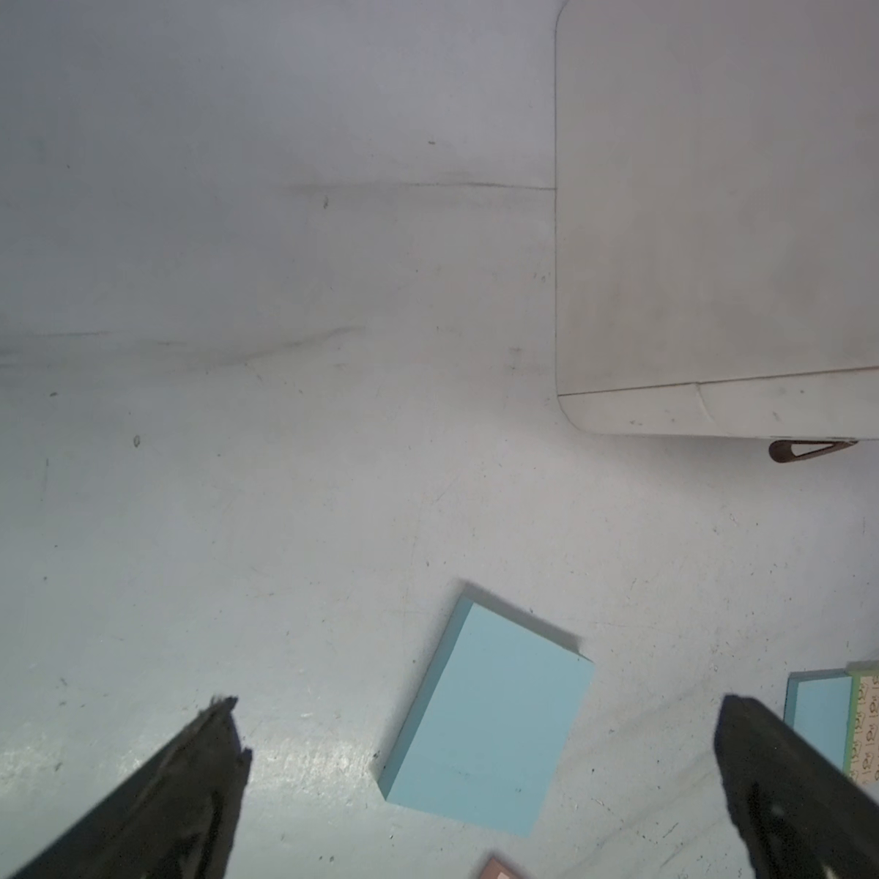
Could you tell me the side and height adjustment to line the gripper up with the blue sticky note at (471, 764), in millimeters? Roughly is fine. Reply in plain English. Getting the TCP in line with the blue sticky note at (471, 764) takes 1 millimetre to the right and 121 millimetres down.
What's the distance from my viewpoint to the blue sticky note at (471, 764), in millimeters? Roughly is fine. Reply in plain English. Looking through the camera, the blue sticky note at (471, 764) is about 209 millimetres away.
